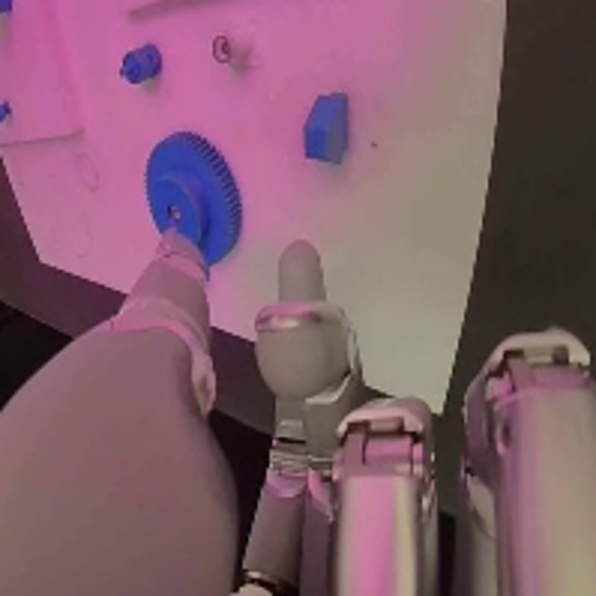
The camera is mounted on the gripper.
Measured from the camera, point [462, 202] is 6.2 in away.
Out of point [136, 103] and point [522, 247], closest to the camera is point [522, 247].
From the lens, point [67, 229] is about 12.3 in away.
The vector from point [136, 103] to point [522, 247] has a length of 8.0 in.
Point [360, 103] has a depth from the camera of 6.3 in.
From where the picture was taken, point [396, 163] is about 6.5 in away.
